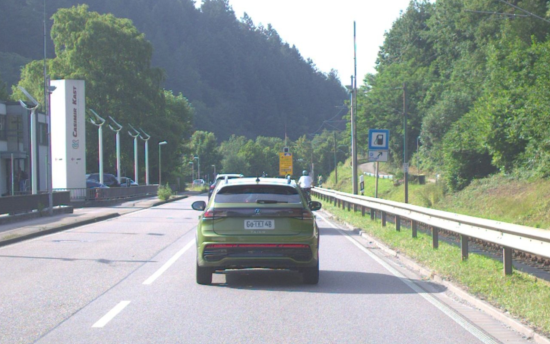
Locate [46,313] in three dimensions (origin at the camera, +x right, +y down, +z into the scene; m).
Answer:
(-2.48, 1.53, 15.96)

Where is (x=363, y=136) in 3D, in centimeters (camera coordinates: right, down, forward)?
(310, -124, 5123)

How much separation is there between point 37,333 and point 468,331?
4.21m

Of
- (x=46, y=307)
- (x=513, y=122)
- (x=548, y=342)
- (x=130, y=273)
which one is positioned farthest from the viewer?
(x=513, y=122)

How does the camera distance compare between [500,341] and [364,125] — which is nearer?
[500,341]

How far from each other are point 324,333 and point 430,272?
9.45 metres

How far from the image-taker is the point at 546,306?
15.2 metres

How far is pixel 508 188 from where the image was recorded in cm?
7937

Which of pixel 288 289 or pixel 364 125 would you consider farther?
pixel 364 125

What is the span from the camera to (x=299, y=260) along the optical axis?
19.2 m

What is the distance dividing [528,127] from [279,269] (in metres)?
59.1

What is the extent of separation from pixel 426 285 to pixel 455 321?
472cm

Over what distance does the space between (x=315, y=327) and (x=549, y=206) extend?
1879 inches

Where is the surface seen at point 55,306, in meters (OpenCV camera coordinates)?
(-2.49, 1.51, 16.62)

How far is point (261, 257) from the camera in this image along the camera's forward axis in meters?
19.2

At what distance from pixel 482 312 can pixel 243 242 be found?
3.98 metres

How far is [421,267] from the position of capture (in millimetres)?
24250

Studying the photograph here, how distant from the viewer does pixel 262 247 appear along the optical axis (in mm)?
19235

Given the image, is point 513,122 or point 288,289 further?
point 513,122

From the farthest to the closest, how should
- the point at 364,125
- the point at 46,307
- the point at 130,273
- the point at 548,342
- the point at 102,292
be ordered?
1. the point at 364,125
2. the point at 130,273
3. the point at 102,292
4. the point at 46,307
5. the point at 548,342

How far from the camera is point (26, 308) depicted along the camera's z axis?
16.5 metres

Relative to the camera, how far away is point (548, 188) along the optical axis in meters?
67.0

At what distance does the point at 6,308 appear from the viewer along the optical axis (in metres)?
16.4
